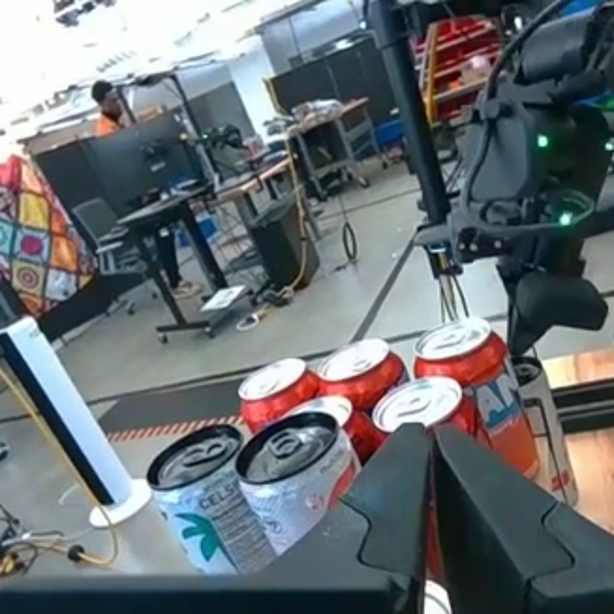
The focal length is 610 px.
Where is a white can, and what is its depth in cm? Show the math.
Pixel: (299, 462)
Endpoints: (248, 504), (350, 447)
Apparent size = sqrt((350 - 248)^2 + (504 - 447)^2) = 117 px
Physical size: about 5.3 cm
Distance = focal length * physical size / apparent size = 610 * 5.3 / 117 = 27.6 cm
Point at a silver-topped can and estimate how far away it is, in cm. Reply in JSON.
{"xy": [211, 519], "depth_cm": 29.9}
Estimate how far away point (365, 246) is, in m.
4.805
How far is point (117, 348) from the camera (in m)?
4.701
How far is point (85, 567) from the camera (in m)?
2.331
